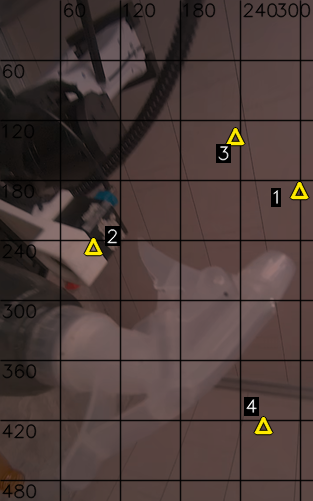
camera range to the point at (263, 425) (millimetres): 716
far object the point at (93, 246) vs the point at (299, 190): point at (299, 190)
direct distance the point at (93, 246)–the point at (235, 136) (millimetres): 512
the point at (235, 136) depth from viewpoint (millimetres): 603
